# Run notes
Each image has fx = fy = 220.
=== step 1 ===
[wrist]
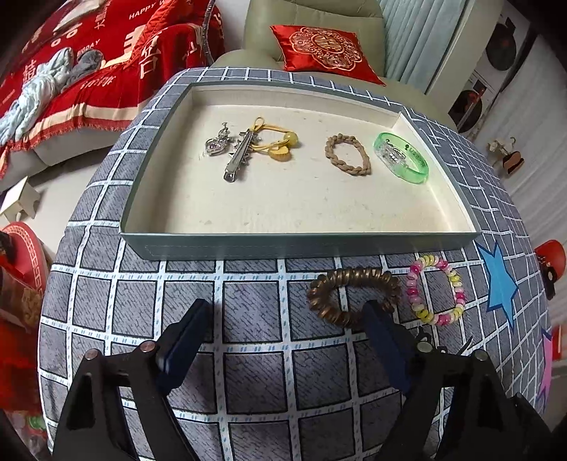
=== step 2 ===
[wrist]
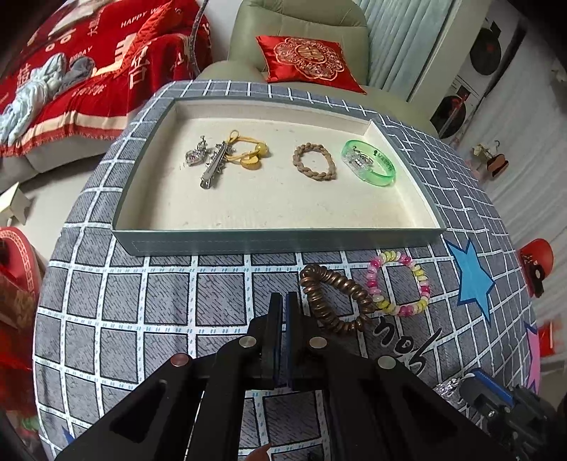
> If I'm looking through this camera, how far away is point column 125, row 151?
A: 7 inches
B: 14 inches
A
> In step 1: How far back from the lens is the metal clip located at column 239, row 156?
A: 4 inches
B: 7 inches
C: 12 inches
B
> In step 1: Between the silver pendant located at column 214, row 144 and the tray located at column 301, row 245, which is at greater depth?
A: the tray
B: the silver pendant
B
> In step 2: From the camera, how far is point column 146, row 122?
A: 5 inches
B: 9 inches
B
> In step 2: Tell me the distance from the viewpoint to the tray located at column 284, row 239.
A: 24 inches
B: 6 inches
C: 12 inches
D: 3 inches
B
